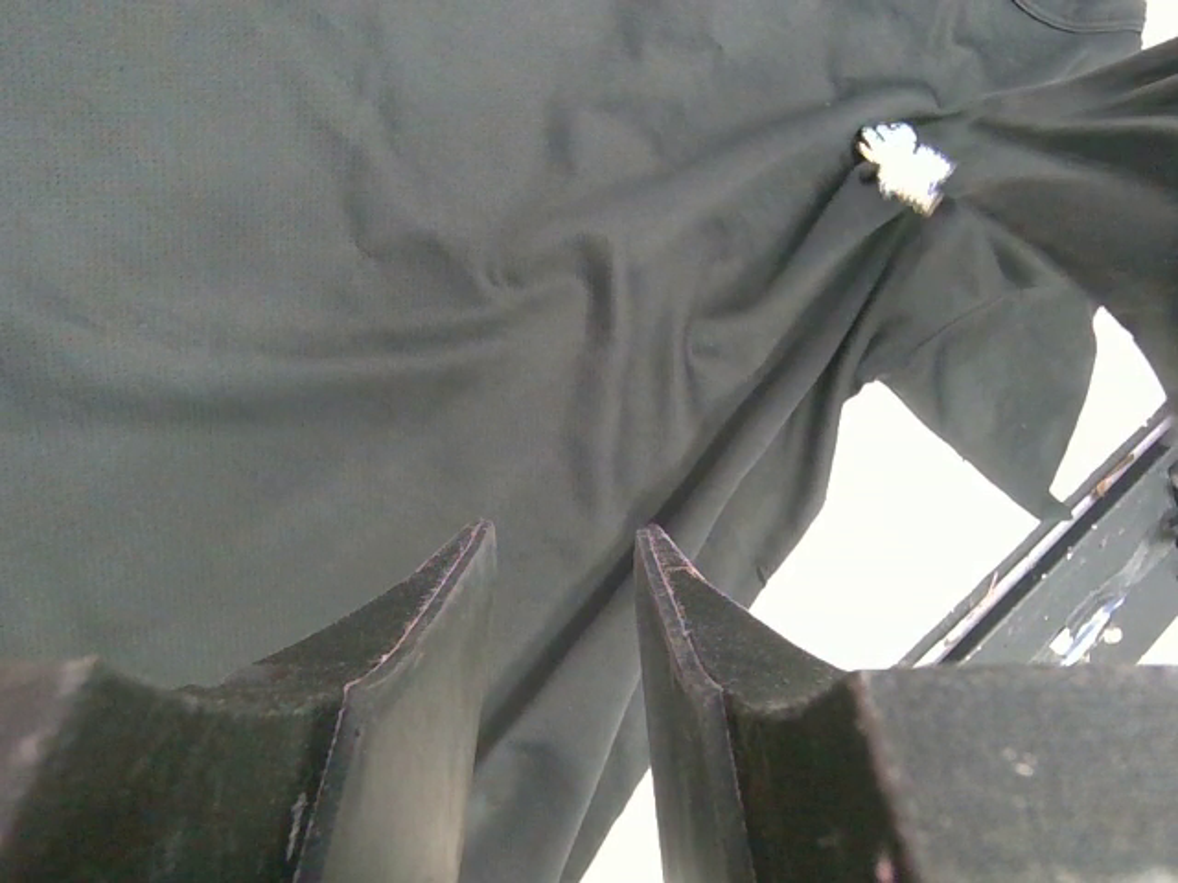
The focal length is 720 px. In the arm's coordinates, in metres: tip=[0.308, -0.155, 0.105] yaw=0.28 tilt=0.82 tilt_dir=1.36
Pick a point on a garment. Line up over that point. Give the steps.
Garment: at (370, 276)
Where the gripper would land: (447, 467)
Gap right in the image ≈ -0.021 m
Gap up in the image ≈ 0.058 m
Image right, in the arm's axes = (cos(yaw), sin(yaw)) = (cos(0.28), sin(0.28)) = (0.961, 0.276)
Image up, in the arm's axes = (-sin(yaw), cos(yaw)) = (-0.276, 0.961)
Move = gap right × image right + gap up × image up = -0.021 × (0.961, 0.276) + 0.058 × (-0.276, 0.961) = (-0.036, 0.050) m
Goal = tip + move = (0.308, -0.155) + (-0.036, 0.050) = (0.272, -0.105) m
Length of the move = √((-0.036)² + 0.050²) = 0.062 m
Lined up already (within 0.02 m)? 0.062 ≥ 0.02, so no
